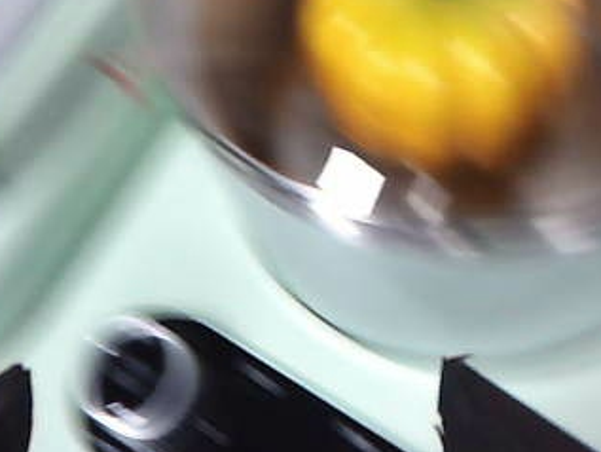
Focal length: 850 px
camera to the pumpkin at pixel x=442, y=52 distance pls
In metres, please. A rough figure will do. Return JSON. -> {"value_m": 0.24}
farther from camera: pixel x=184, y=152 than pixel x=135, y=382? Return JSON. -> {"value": true}
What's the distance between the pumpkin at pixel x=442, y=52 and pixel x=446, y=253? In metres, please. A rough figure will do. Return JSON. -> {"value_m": 0.08}
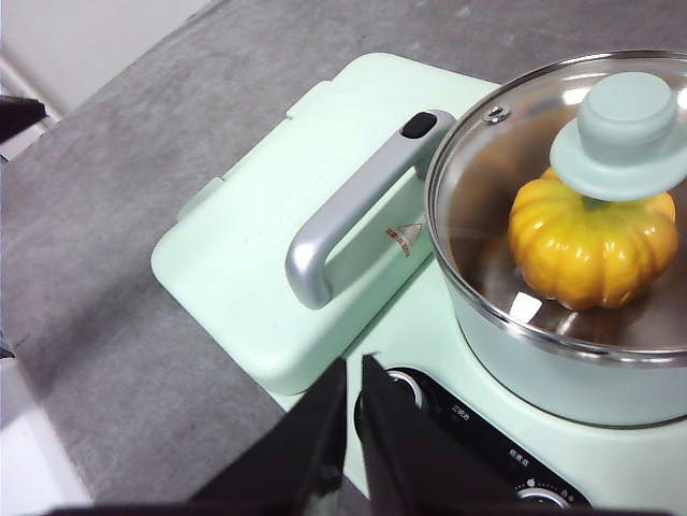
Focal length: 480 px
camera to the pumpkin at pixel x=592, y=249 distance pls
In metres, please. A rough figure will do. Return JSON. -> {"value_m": 0.23}
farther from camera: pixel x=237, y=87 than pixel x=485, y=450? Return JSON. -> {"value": true}
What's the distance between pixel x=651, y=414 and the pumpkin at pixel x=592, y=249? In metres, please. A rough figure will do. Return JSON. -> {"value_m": 0.08}
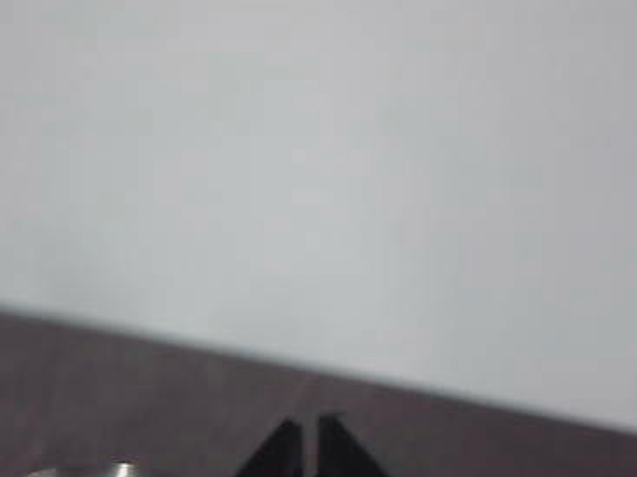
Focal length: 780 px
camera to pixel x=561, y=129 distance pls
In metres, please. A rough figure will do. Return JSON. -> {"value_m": 0.68}
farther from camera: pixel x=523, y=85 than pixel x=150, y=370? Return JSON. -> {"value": false}
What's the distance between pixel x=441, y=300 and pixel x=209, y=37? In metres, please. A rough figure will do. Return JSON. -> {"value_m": 0.34}
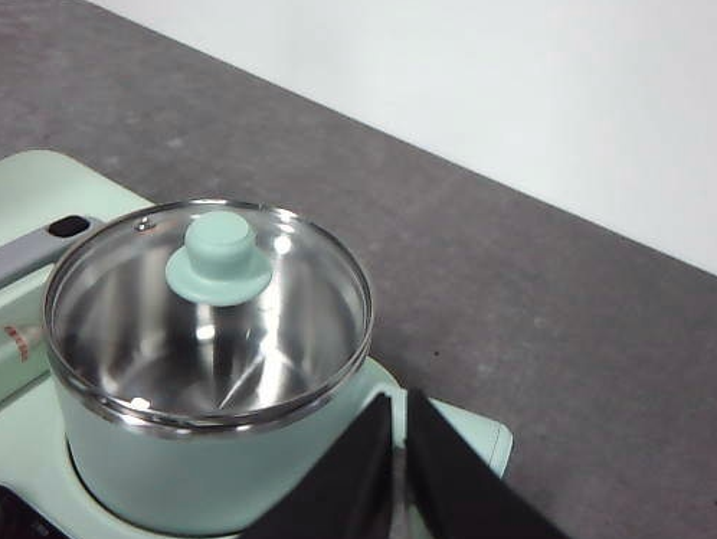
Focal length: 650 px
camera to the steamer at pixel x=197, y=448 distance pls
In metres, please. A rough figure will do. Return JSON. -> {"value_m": 0.28}
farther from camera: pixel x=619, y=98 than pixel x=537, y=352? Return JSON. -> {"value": true}
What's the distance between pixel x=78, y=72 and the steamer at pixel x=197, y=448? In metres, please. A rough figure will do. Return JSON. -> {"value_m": 0.66}
